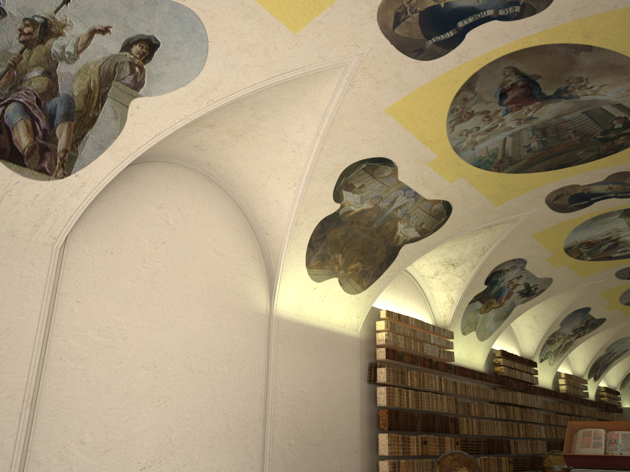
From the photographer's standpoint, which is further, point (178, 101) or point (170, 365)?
point (170, 365)

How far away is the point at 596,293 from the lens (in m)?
21.2

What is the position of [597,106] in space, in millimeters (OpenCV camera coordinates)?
(5173, -2586, 10003)

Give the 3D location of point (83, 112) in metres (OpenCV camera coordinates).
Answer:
(-3.26, -1.90, 7.69)

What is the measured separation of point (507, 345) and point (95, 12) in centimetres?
1980

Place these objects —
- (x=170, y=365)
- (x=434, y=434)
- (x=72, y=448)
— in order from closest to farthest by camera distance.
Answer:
(x=72, y=448) → (x=170, y=365) → (x=434, y=434)

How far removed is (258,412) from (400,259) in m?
5.42

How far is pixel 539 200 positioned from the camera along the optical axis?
45.2 feet

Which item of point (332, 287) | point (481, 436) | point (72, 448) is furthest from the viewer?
point (481, 436)

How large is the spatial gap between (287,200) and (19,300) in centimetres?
519

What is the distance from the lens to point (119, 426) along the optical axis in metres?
8.39

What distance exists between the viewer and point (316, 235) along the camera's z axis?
38.4 feet

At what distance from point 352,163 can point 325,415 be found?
18.4 ft

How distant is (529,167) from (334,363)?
6.30 metres

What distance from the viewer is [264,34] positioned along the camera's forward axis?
7.91m

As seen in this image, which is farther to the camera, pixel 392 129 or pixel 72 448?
pixel 392 129

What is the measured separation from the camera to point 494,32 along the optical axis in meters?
8.34

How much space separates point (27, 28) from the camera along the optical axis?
22.1 feet

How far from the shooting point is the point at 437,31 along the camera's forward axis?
831cm

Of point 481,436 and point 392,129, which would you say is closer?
point 392,129

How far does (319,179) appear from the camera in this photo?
35.3 ft

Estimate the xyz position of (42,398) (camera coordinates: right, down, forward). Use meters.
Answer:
(-3.78, 2.11, 7.58)

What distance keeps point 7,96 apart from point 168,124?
2.22 meters
